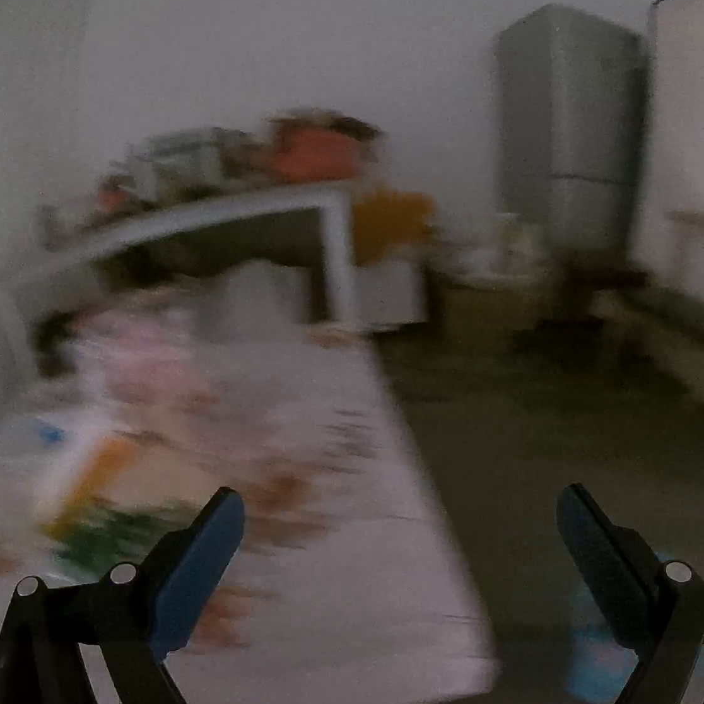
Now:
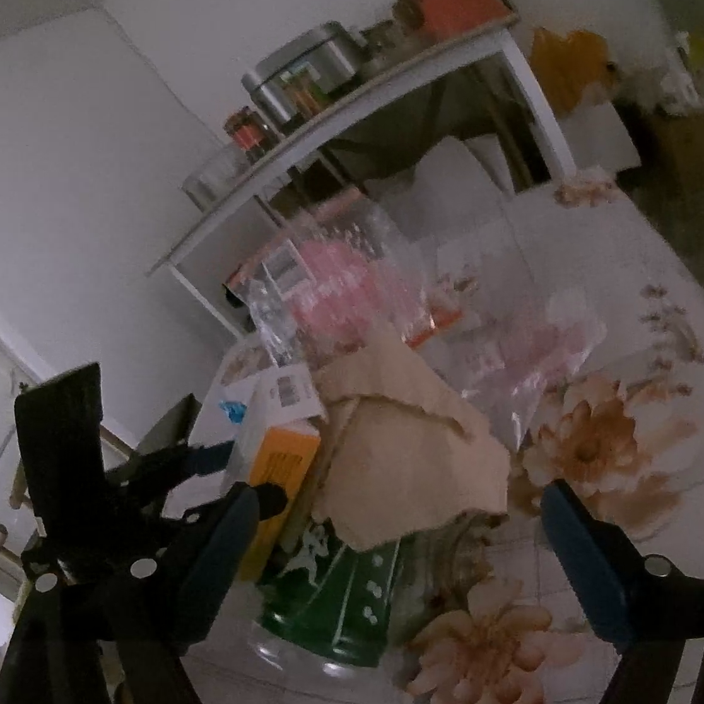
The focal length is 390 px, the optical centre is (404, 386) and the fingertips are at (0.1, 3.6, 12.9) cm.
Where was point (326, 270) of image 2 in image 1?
[137, 343]
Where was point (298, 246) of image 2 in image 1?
[121, 316]
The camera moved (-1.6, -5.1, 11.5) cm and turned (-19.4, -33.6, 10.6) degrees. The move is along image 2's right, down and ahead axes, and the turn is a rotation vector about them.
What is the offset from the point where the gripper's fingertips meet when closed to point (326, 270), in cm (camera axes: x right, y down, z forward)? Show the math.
Match in image 1: (137, 343)
Lens distortion: too large to triangulate
Depth by eye ≈ 23.9 cm
Right of the camera ≈ -5.0 cm
Down from the camera ≈ -7.5 cm
Offset = (right, down, depth) - fingertips = (-5.0, -7.5, 23.9) - (0.1, 3.6, 12.9) = (-5.1, -11.1, 11.0) cm
Would the fingertips close on that exact spot? no
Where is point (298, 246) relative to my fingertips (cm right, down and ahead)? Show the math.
Match in image 1: (121, 316)
Lens distortion: too large to triangulate
Depth by eye ≈ 24.0 cm
Right of the camera ≈ -7.0 cm
Down from the camera ≈ -9.2 cm
Offset = (right, down, depth) - fingertips = (-7.0, -9.2, 24.0) - (0.1, 3.6, 12.9) = (-7.1, -12.8, 11.1) cm
Would the fingertips close on that exact spot? no
